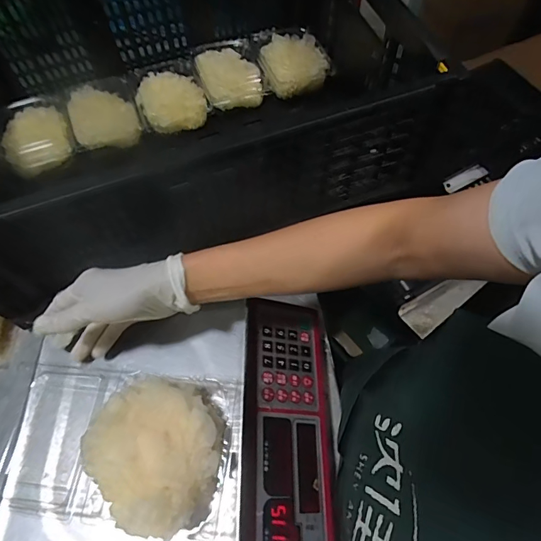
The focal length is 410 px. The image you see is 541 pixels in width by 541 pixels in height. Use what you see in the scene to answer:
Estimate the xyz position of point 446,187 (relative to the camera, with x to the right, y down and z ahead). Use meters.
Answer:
(0.361, -0.171, 0.848)

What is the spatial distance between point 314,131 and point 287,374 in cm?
27.0

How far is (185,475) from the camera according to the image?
0.34 m

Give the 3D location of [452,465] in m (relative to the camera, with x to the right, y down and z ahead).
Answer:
(0.103, 0.110, 0.233)

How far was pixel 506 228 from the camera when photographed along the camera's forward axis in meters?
0.27

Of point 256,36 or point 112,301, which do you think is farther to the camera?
point 256,36

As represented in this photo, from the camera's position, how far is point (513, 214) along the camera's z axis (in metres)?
0.26

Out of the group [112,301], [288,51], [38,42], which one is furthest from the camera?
[288,51]

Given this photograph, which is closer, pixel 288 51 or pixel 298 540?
pixel 298 540

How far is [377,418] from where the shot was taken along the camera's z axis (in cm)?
30.5

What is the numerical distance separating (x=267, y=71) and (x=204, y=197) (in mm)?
337

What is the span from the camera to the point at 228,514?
36.3cm

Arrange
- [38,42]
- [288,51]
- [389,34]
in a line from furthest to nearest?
1. [288,51]
2. [38,42]
3. [389,34]

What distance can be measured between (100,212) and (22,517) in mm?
291

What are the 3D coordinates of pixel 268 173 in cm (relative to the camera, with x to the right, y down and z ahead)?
(-0.2, -11.2, 48.1)

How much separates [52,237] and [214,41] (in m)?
0.47

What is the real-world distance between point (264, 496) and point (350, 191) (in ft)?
1.28

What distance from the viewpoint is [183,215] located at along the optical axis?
0.49 m

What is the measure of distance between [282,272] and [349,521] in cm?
20.1

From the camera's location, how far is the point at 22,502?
1.216ft

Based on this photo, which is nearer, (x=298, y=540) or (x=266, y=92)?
(x=298, y=540)

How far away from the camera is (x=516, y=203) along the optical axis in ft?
0.85

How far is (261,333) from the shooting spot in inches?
18.75
